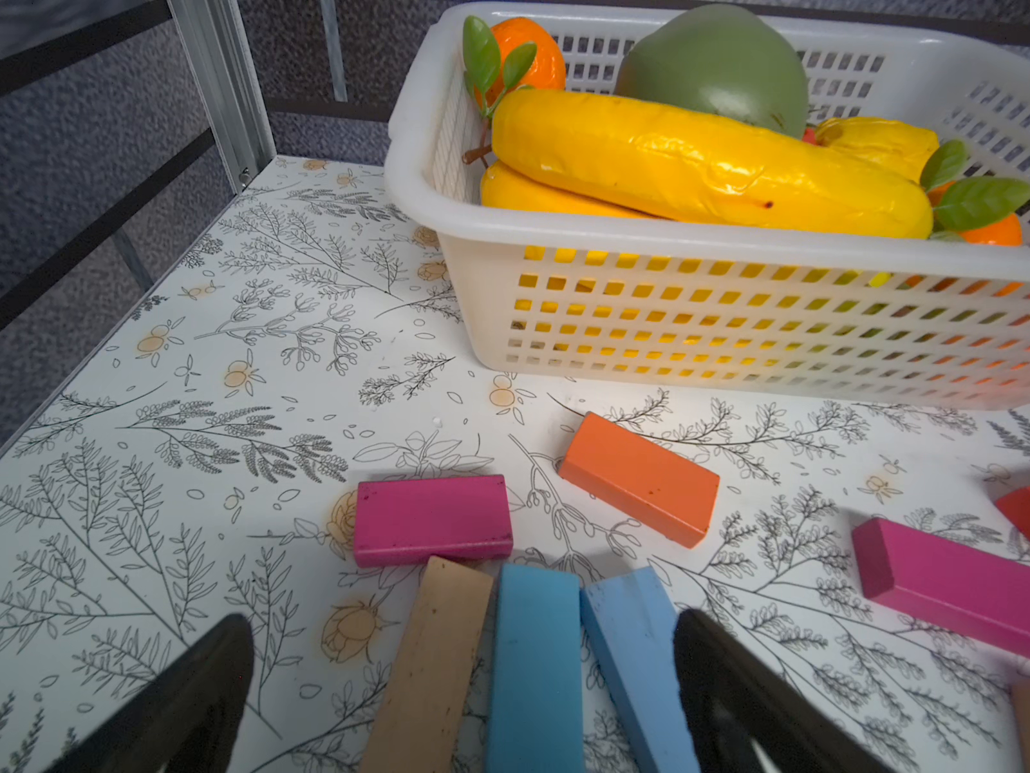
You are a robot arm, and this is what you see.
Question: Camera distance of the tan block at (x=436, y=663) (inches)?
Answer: About 5.4 in from the camera.

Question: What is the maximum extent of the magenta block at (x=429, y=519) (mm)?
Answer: Approximately 60 mm.

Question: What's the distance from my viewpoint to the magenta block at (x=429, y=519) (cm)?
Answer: That's 16.7 cm.

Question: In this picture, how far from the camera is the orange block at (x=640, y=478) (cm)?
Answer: Roughly 17.9 cm.

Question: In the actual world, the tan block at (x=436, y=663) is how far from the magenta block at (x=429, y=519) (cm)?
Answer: They're about 4.5 cm apart.

